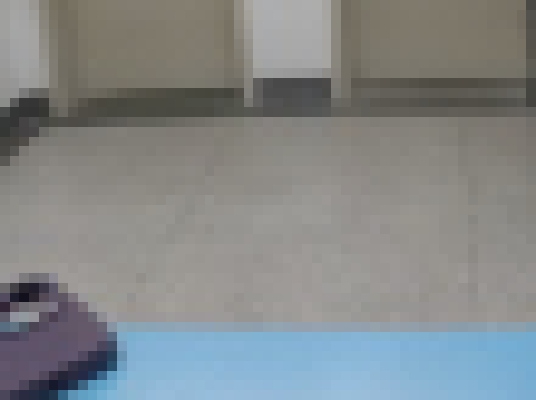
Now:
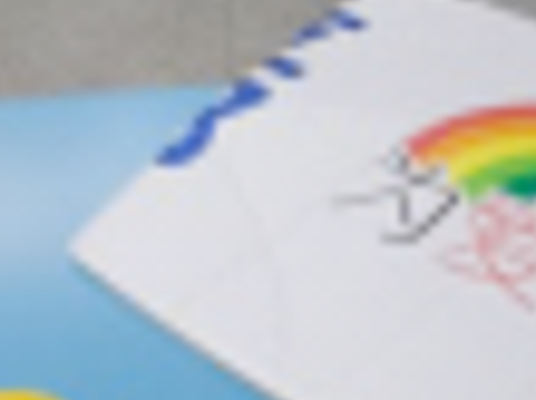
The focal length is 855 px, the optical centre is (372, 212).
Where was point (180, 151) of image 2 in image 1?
out of view
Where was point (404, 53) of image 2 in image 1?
out of view
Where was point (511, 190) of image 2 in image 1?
out of view
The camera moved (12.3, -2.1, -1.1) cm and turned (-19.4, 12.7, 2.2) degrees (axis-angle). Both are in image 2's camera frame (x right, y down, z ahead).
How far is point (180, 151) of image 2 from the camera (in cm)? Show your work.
Same point in image 1: out of view, so can't triangulate
Depth ≈ 32.6 cm
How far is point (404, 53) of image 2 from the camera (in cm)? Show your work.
Same point in image 1: out of view, so can't triangulate
Depth ≈ 37.6 cm
